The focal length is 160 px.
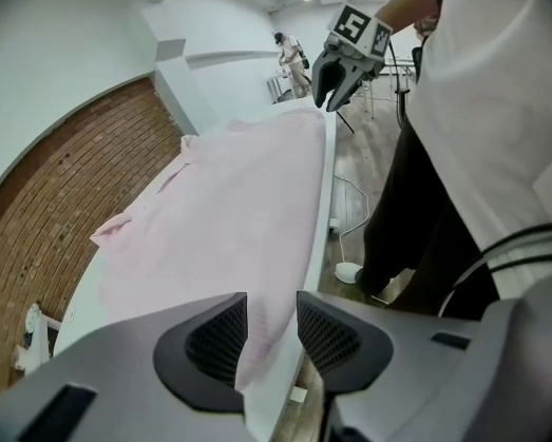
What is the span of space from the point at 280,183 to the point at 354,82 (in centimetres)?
24.3

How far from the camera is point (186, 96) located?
48.93 inches

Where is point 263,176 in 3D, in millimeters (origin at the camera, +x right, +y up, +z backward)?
(-19, 66, -231)

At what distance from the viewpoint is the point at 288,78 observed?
3.388 metres

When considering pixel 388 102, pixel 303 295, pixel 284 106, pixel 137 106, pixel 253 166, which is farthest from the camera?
pixel 388 102

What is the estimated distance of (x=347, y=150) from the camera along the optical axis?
1538mm

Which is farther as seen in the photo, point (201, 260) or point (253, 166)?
point (253, 166)

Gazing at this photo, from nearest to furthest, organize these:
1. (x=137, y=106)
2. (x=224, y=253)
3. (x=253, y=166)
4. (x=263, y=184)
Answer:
(x=224, y=253) < (x=263, y=184) < (x=253, y=166) < (x=137, y=106)

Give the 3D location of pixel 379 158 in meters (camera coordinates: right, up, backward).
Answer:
(1.000, 0.593, -1.327)

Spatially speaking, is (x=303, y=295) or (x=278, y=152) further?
(x=278, y=152)

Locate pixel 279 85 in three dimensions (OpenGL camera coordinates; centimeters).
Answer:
(12.4, 397.9, -382.7)

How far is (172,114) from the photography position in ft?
4.285

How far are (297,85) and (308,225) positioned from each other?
519.3 centimetres

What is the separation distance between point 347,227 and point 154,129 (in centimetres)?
191.0

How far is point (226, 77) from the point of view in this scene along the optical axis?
1.994 metres

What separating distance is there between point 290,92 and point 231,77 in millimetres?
2946

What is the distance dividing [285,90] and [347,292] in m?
5.695

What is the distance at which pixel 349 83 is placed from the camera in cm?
22.2

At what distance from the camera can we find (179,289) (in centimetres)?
16.1

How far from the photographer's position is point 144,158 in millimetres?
1134

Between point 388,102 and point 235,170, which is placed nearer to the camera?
point 235,170

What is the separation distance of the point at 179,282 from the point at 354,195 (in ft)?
4.126

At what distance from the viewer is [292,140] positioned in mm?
274
